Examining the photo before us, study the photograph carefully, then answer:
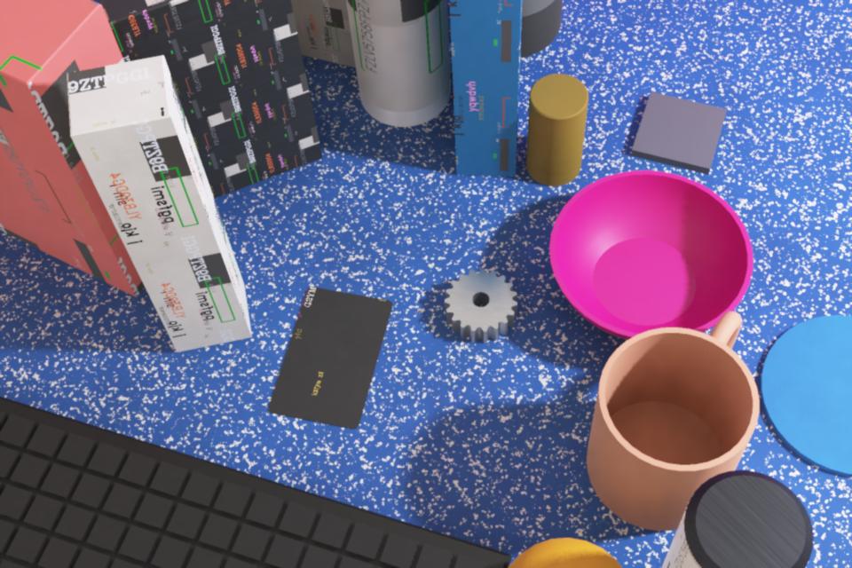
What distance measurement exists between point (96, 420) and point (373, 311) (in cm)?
17.2

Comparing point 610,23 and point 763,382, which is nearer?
point 763,382

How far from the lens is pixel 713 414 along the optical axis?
0.63 m

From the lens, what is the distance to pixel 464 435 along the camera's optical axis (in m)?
0.66

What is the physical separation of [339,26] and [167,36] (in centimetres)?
17.1

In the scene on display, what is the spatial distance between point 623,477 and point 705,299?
0.15 m

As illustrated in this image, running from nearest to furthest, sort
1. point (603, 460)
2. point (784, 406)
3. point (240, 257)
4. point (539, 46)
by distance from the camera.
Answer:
point (603, 460) → point (784, 406) → point (240, 257) → point (539, 46)

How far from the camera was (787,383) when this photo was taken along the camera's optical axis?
0.66 meters

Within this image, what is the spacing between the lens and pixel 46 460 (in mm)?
644

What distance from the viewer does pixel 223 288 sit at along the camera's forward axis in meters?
0.64

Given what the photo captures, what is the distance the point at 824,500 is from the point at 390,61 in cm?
35.9

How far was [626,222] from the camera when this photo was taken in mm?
712

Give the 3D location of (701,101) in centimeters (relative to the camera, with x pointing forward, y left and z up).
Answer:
(77.1, -18.3, 12.1)

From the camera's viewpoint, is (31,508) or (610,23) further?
(610,23)

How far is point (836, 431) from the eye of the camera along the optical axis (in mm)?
642

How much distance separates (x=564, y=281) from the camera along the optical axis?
0.68m

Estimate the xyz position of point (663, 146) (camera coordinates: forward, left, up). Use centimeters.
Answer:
(74.5, -15.2, 8.8)

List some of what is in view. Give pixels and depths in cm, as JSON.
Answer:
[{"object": "mug", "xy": [669, 421], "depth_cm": 64.9}, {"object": "bowl", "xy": [650, 254], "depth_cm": 70.7}]
